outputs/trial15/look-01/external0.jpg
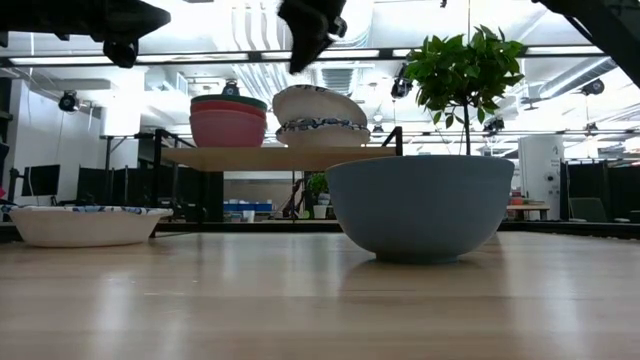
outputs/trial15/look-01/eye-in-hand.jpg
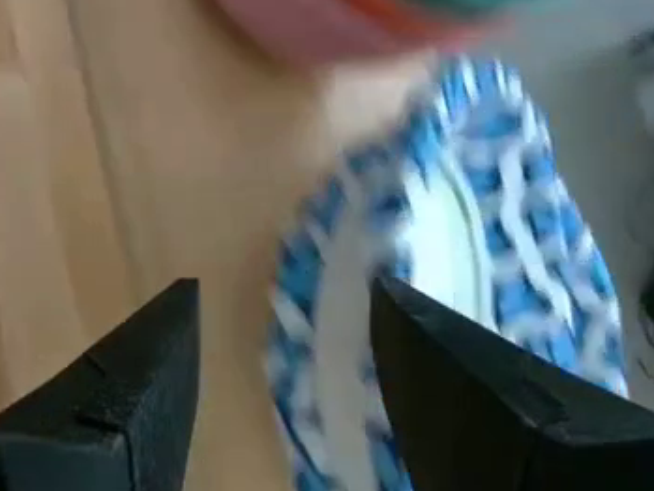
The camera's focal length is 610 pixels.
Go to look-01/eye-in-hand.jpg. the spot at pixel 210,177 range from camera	9.3 in
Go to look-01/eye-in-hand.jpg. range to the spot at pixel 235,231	9.4 in
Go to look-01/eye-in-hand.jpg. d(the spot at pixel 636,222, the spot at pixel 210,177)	97.1 in
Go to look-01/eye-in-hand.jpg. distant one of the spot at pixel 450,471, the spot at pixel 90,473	the spot at pixel 450,471
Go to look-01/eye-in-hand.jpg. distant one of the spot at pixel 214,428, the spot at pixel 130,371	the spot at pixel 214,428
